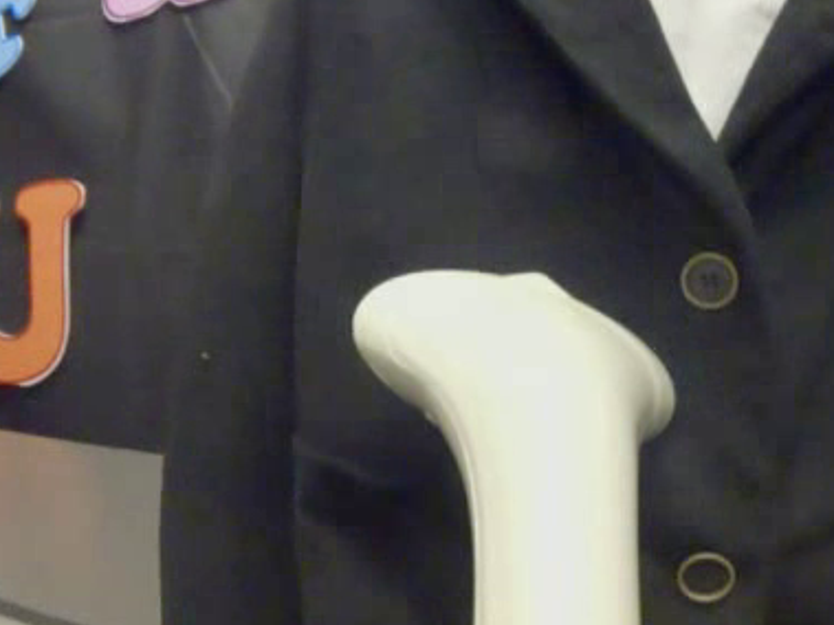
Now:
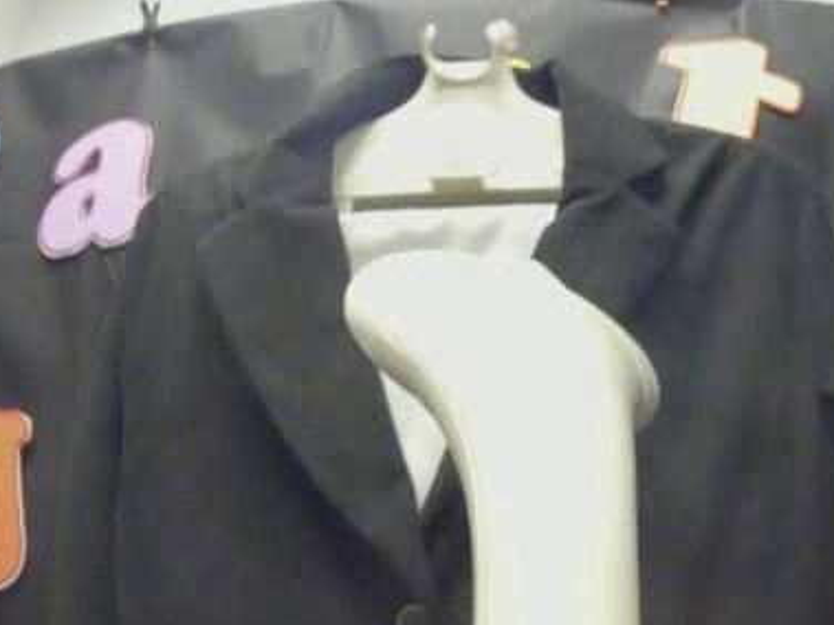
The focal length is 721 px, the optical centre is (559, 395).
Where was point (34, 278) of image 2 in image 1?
[95, 46]
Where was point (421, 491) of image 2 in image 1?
[719, 127]
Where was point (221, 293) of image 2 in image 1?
out of view
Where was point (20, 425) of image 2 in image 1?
[73, 194]
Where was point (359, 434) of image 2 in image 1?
[650, 63]
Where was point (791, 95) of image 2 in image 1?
out of view
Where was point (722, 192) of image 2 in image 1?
out of view
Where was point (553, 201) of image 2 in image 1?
out of view
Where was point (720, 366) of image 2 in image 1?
out of view
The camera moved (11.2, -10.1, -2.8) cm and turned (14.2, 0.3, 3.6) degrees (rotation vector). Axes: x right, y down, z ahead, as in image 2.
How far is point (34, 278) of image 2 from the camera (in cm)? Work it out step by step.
Same point in image 1: (95, 46)
Lens distortion: too large to triangulate
Depth by eye ~ 78.5 cm
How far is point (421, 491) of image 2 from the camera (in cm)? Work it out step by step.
Same point in image 1: (719, 127)
Lens distortion: too large to triangulate
Depth by eye ~ 29.9 cm
